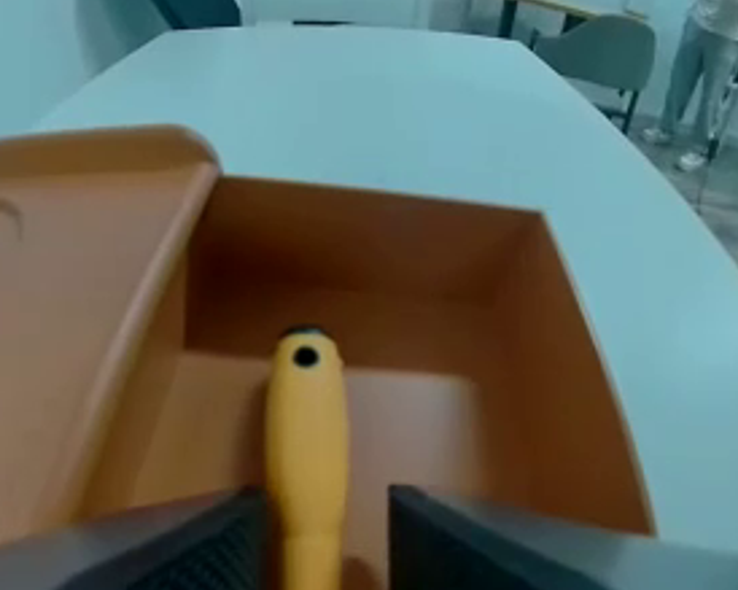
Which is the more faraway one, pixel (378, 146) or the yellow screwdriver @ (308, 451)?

That would be pixel (378, 146).

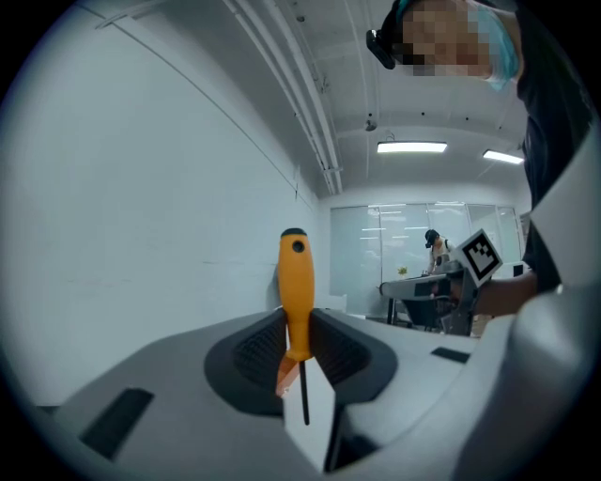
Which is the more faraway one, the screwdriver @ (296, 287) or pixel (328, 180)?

That would be pixel (328, 180).

